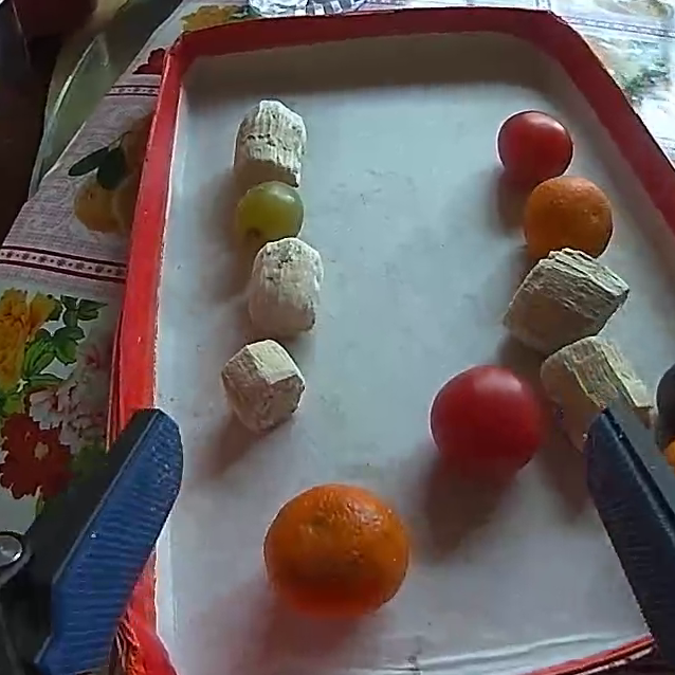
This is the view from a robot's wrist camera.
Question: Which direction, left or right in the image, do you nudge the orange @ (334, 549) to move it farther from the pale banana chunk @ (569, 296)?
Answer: left

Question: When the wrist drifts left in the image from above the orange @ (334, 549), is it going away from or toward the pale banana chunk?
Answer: away from

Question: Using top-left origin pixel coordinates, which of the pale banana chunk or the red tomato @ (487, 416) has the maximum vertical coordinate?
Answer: the red tomato

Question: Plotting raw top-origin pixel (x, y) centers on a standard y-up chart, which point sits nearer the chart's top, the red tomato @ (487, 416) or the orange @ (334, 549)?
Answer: the orange

